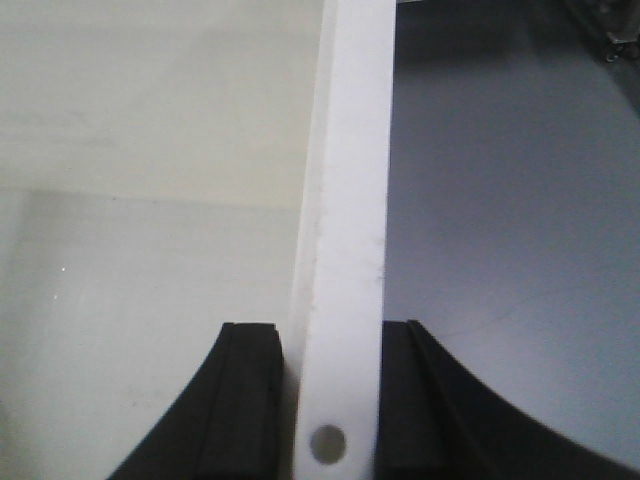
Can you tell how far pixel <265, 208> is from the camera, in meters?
Approx. 0.341 meters
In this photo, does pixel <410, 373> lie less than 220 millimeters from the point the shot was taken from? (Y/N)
Y
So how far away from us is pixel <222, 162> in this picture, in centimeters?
Approx. 29.7 centimeters
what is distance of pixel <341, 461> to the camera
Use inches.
Approx. 3.1 inches
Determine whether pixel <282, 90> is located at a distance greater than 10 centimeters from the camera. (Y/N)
Y
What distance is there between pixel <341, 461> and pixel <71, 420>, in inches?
Approx. 10.8 inches
